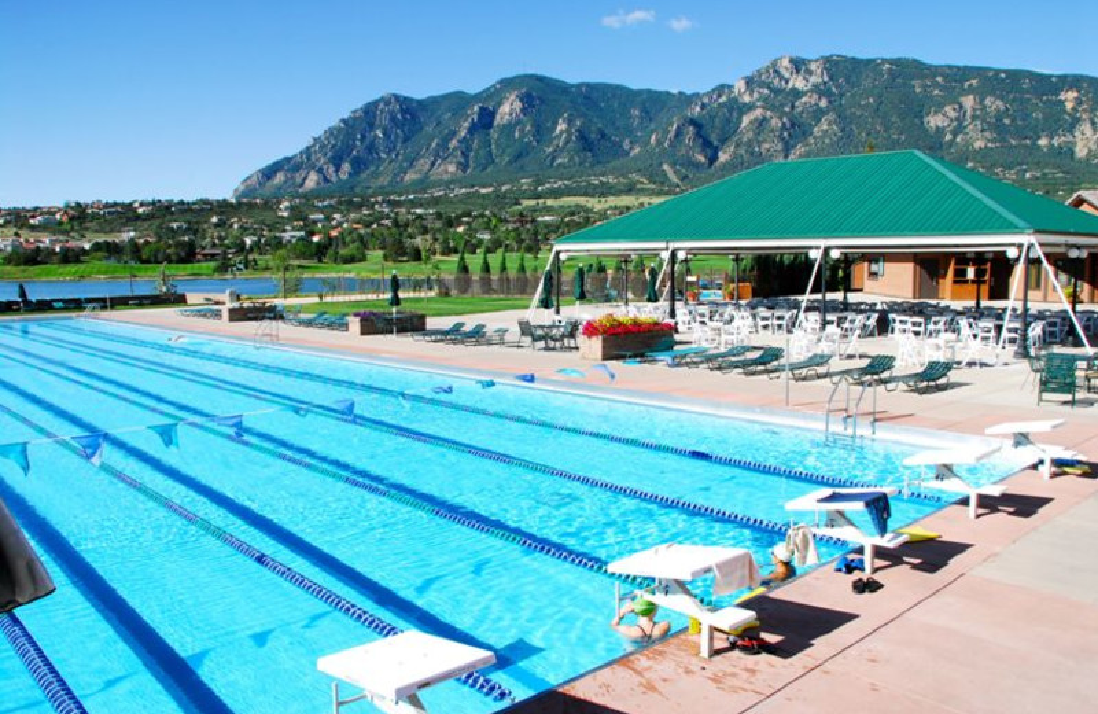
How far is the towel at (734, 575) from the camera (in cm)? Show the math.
Opposite edges: (713, 572), (759, 572)
Real size ≈ 30.9 cm
Size in the image = 759 - 713 = 46 px
Focal length ≈ 900 px
Depth = focal length · real size / size in the image = 900 · 30.9 / 46 = 604.6 cm
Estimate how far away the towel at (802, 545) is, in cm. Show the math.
Opposite edges: (802, 524), (802, 566)
Real size ≈ 35.1 cm
Size in the image = 566 - 524 = 42 px
Depth = focal length · real size / size in the image = 900 · 35.1 / 42 = 752.1 cm
